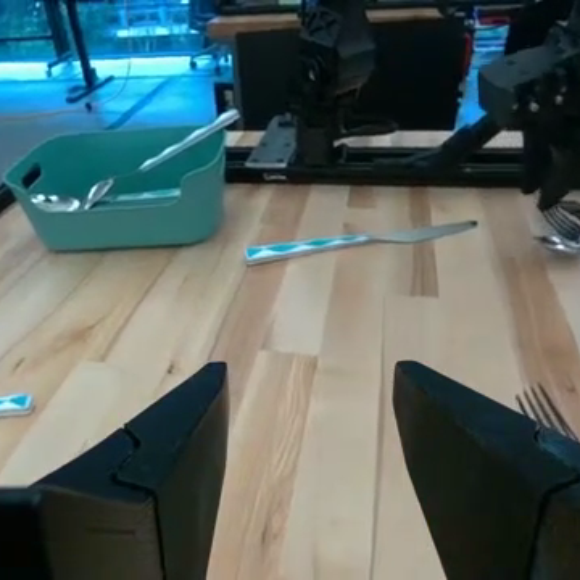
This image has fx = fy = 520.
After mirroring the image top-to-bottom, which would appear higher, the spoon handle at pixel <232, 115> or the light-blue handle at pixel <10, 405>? the light-blue handle
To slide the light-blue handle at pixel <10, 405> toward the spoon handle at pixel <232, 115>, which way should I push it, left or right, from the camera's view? right
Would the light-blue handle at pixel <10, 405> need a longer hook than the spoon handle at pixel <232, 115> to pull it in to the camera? no
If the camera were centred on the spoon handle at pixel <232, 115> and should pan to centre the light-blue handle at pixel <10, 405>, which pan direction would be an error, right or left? right
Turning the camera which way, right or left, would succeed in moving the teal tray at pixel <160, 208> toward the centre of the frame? left
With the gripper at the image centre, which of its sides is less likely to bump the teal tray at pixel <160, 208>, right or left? right
